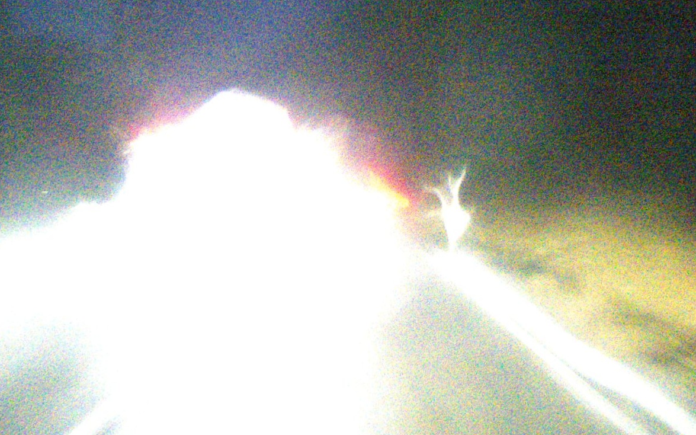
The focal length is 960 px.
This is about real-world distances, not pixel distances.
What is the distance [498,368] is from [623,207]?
32.6 ft

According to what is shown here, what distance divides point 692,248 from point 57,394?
817 cm

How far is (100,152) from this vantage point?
42.5 metres

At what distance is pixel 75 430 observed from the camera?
6209 millimetres

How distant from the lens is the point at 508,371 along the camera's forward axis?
311 inches

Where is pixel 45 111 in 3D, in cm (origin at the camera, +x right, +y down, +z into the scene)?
(-837, -280, 2657)

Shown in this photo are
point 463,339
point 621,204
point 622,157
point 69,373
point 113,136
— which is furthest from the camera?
point 113,136

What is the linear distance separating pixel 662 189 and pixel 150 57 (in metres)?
32.7

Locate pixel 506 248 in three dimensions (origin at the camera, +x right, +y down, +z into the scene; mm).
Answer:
(3320, 626, 20064)

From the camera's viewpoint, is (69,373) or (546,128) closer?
(69,373)

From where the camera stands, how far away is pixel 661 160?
18477 millimetres

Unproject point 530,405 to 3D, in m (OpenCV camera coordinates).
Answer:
(1.30, 1.27, 6.83)

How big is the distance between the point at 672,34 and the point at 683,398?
1707cm

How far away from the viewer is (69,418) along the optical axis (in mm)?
6288

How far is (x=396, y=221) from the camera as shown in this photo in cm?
2659

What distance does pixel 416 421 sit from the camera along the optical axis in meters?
6.45

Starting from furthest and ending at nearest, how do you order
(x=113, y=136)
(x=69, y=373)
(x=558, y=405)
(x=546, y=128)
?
(x=113, y=136)
(x=546, y=128)
(x=69, y=373)
(x=558, y=405)

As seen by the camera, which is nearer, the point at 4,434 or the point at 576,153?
the point at 4,434

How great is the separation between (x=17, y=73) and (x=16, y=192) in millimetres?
3073

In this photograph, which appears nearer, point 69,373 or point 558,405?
point 558,405

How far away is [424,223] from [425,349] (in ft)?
59.3

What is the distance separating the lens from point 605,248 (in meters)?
15.0

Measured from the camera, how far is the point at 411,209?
87.7 ft
